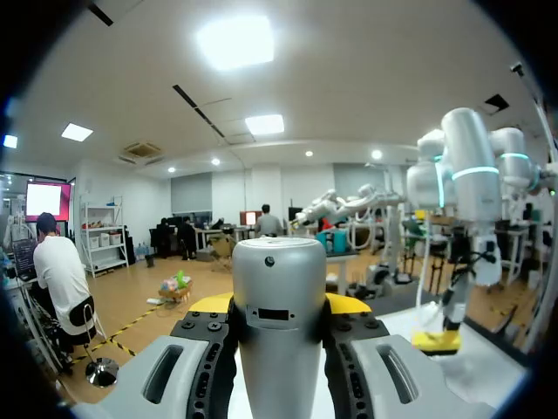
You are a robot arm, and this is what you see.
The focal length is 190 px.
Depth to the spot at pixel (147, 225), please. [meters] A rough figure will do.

4.28 m.

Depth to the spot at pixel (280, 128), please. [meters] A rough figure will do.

3.07 m.

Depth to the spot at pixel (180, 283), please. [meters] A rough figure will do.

2.05 m.

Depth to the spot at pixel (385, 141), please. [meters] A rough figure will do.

3.46 m.

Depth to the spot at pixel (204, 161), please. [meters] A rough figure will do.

4.17 m.

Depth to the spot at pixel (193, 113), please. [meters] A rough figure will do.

2.17 m.

